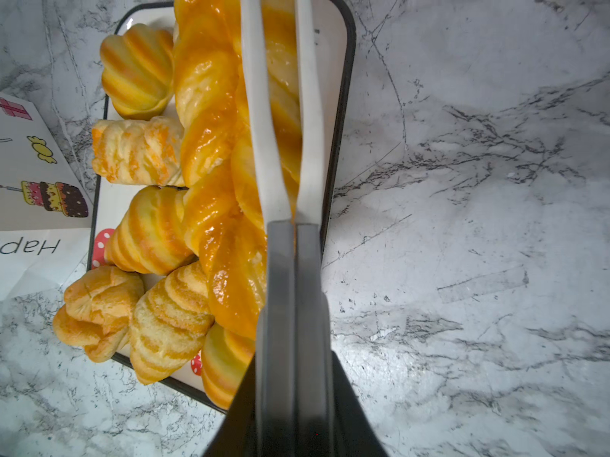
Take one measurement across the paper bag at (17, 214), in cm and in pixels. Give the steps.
Physical size ≈ 23.2 cm
Opposite edges: (17, 99), (17, 295)
Size in the image = 295 - 99 = 196 px
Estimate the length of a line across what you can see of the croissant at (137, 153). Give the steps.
Physical size ≈ 5.5 cm
Opposite edges: (137, 120), (138, 183)
Size in the image = √((138 - 137)² + (183 - 120)²) = 63 px
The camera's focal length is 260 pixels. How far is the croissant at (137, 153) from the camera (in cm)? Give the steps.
Distance from the camera = focal length × physical size / size in the image = 260 × 5.5 / 63 = 22.7 cm
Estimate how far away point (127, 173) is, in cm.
24.2
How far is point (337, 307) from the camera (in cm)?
22.3
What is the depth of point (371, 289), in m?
0.214
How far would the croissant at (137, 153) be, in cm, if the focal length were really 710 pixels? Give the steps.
Distance from the camera = focal length × physical size / size in the image = 710 × 5.5 / 63 = 62.0 cm
